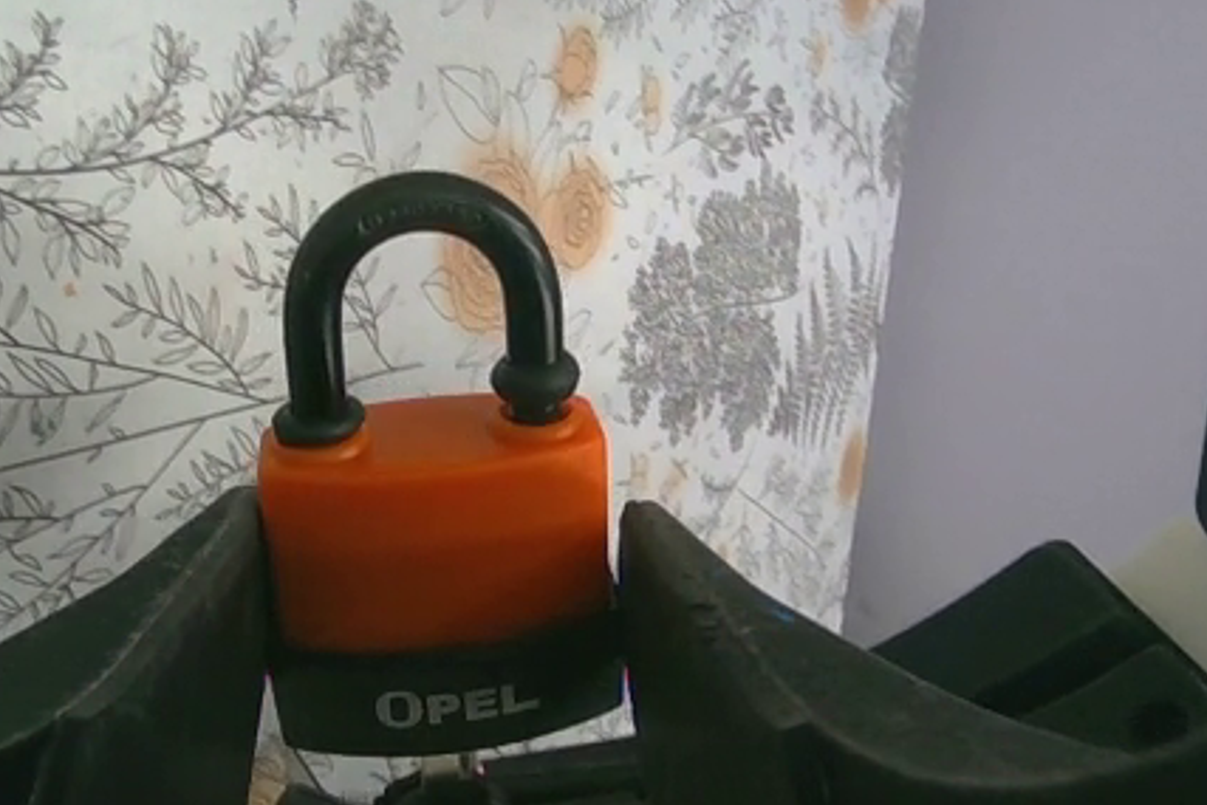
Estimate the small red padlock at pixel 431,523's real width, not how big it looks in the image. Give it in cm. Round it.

About 4 cm.

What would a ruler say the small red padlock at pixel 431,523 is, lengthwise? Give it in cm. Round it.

That's around 7 cm.

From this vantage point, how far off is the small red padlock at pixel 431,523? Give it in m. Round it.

Around 0.13 m.

